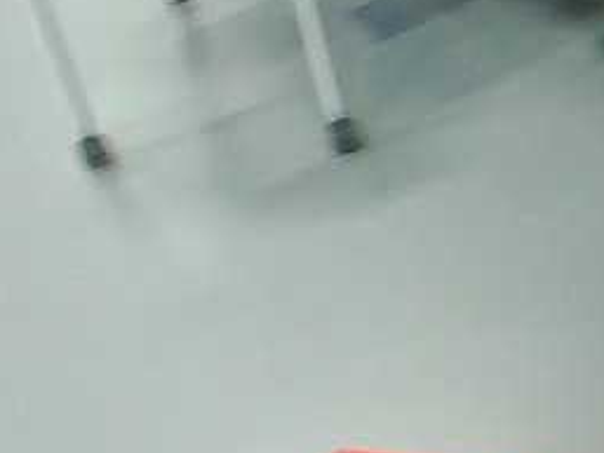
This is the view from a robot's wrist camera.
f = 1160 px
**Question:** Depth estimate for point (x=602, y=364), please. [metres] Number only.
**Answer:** 1.30

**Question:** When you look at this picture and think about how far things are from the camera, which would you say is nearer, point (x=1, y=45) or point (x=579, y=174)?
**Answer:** point (x=579, y=174)

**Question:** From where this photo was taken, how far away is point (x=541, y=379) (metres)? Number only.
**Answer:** 1.32

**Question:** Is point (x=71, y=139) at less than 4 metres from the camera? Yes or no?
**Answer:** yes

